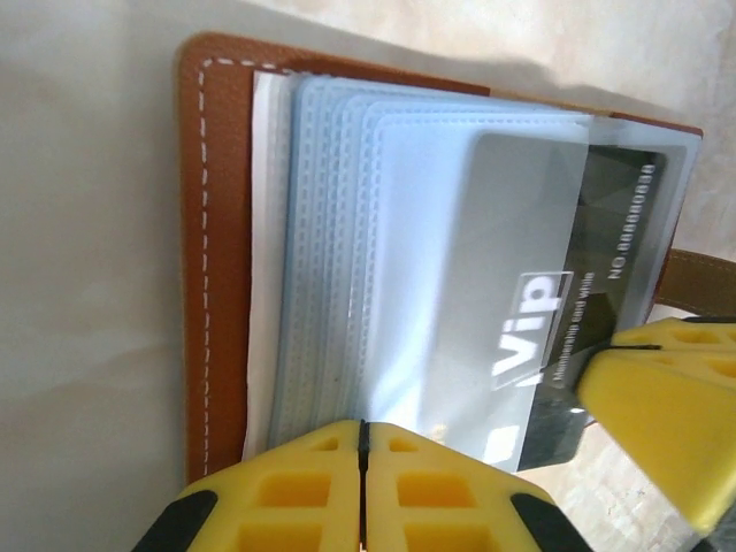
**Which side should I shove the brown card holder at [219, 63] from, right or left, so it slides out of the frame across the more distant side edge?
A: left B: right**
A

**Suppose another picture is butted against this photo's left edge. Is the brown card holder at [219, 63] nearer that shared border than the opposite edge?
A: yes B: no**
A

